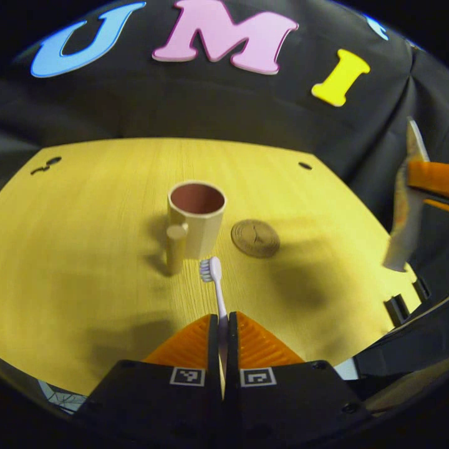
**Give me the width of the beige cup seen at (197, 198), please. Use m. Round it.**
0.06

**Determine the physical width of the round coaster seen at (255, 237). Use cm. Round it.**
9

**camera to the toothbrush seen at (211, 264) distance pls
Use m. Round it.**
0.16

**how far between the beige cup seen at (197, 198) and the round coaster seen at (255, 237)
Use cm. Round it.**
13

